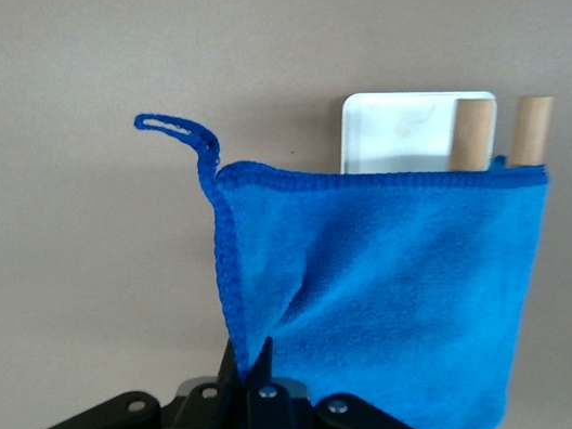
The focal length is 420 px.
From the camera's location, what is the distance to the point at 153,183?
31.8 cm

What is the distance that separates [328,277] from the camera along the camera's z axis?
17.8cm

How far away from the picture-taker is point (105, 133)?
30.8 cm

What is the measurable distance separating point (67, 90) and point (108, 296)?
16.3 centimetres

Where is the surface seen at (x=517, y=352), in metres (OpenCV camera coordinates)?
(0.196, 0.117, 0.358)

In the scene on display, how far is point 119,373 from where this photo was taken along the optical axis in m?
0.359

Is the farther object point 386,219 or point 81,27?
point 81,27

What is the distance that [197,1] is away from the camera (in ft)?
0.942

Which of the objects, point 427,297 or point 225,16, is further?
point 225,16

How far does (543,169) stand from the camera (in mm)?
200

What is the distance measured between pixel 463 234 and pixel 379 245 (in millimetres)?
44

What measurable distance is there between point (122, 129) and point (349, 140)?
6.56 inches

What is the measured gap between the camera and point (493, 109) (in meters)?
0.176

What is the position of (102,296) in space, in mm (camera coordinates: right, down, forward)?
(-152, 68, 341)

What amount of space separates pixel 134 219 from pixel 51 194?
0.067 m

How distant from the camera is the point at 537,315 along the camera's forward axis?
34.9 cm

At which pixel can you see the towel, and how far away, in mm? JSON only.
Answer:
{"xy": [391, 289], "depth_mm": 195}

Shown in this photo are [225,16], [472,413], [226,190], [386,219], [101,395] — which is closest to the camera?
[226,190]
